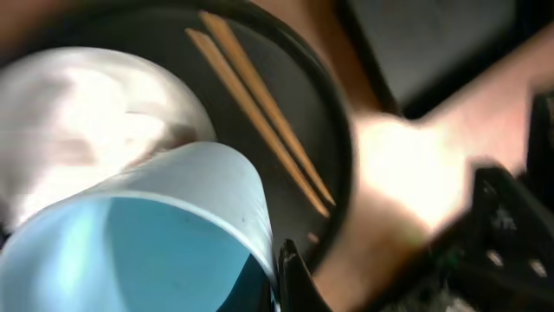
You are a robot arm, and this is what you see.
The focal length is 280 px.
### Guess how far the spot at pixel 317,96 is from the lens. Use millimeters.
316

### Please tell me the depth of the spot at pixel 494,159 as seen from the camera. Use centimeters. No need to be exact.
41

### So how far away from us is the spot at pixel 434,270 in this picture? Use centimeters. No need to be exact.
38

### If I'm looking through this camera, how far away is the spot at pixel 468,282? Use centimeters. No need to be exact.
35

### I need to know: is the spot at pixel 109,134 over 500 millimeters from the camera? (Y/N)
N

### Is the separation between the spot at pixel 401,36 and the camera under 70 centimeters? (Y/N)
Y

